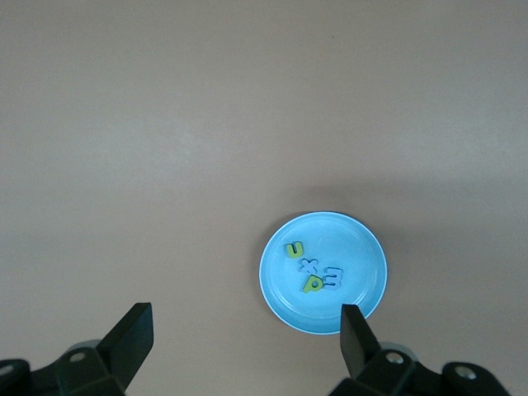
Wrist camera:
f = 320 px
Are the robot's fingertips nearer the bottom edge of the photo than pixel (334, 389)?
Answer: no
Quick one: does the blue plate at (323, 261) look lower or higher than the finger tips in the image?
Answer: higher
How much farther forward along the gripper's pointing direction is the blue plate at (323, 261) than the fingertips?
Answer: around 35.4 centimeters
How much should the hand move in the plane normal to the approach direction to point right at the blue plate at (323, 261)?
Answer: right by 10.3 centimeters, down by 6.8 centimeters
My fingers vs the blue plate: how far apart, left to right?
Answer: right by 10.3 centimeters
